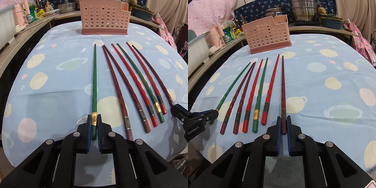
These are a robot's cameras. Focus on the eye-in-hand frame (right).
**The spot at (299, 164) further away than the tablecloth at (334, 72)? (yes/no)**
no

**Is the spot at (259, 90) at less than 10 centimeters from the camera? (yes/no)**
no

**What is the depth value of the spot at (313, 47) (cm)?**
Roughly 29.2 centimeters.

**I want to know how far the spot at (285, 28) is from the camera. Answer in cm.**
Estimated at 27.9 centimeters.

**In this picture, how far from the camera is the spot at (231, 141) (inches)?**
Somewhere near 4.6 inches.

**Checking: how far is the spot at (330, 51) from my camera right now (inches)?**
10.1 inches from the camera.

